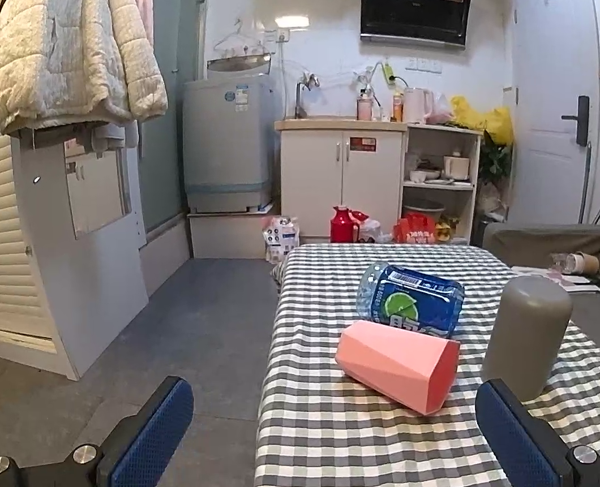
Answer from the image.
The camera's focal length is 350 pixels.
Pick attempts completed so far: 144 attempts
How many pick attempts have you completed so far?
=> 144 attempts
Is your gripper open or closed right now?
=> It is open.
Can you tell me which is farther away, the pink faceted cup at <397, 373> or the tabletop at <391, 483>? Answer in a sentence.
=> My answer is the pink faceted cup.
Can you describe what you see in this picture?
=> A small room with a table holding a pink faceted object, a bottle lying on its side and a grey rounded cylinder, with a washing machine, a sink counter and a door behind.
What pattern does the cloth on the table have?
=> It has a black and white checked pattern.
